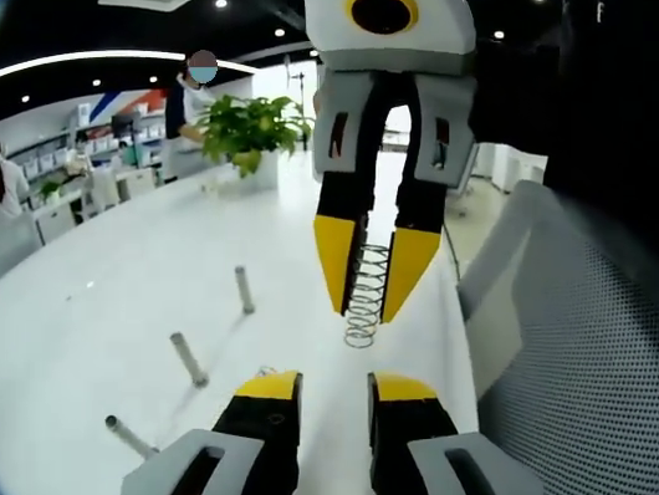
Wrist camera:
Depth comparison of the spot at (312, 465) and the spot at (238, 182): the farther is the spot at (238, 182).
The spot at (362, 361) sits 22 cm from the camera.
The distance between the lens and the spot at (304, 383) is 20 cm.
The camera is separated from the spot at (326, 229) by 12 cm.
